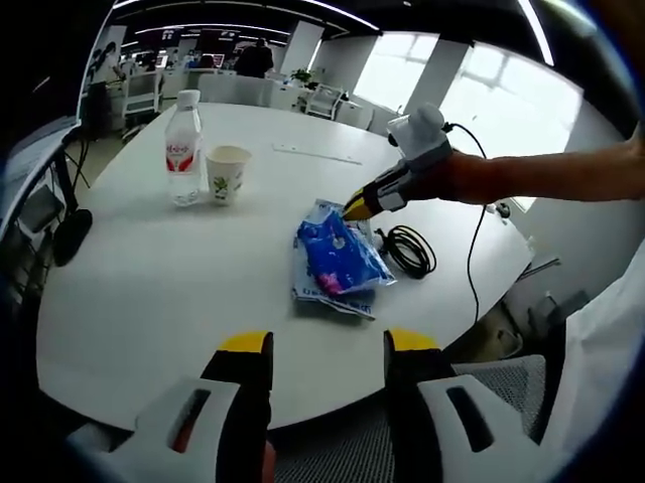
How far is the surface at (181, 181) from where the picture was taken? Round it. About 24 cm.
How far is the white bench seen at (151, 302) from where the picture was taken? Round it. About 16 cm.
How far is the surface at (426, 223) from where the picture was taken? Round it. About 51 cm.
How far is the surface at (327, 94) from where the picture was taken? Round it. About 279 cm.
